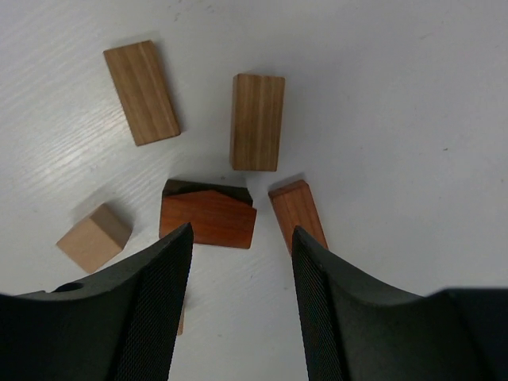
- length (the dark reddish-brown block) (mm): 60
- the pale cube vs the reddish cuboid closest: pale cube
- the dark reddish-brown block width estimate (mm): 43
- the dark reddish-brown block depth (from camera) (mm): 202
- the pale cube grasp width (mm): 42
